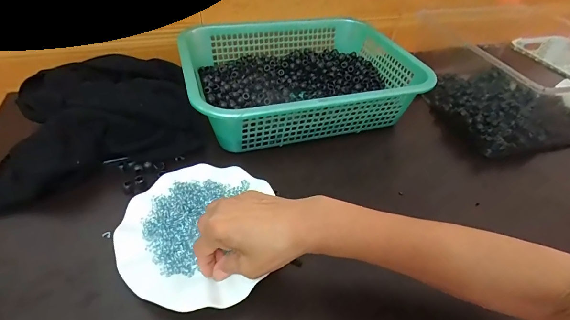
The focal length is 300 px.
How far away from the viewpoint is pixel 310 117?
0.446 meters

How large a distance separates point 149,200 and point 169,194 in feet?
0.079

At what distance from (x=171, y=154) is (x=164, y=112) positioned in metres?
0.061

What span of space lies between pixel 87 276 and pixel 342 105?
37.9 centimetres

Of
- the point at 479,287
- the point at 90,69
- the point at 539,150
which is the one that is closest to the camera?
the point at 479,287

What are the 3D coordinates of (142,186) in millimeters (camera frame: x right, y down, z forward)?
(-194, 35, 413)

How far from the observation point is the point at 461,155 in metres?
0.546

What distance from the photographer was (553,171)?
50.7 centimetres

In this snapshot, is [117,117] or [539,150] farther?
[539,150]

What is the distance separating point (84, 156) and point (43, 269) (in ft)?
0.453

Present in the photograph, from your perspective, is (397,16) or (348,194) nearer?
(348,194)

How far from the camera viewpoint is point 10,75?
0.531 meters

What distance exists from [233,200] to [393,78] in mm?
415

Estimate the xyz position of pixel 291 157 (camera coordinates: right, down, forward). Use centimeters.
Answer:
(1.1, -0.4, 50.0)

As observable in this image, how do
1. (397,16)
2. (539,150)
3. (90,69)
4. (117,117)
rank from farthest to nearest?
(397,16) > (539,150) > (90,69) > (117,117)

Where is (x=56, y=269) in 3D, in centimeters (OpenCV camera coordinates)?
(-24.3, 11.6, 32.4)

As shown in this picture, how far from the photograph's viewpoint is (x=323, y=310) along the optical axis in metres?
0.333

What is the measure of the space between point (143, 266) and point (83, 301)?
6.2cm

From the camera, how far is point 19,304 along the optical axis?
29.6 cm

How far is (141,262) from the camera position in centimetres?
32.4

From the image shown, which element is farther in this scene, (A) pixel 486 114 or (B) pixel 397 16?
(B) pixel 397 16

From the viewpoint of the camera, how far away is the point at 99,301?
0.306m

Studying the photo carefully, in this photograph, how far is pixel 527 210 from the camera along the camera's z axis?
0.527m
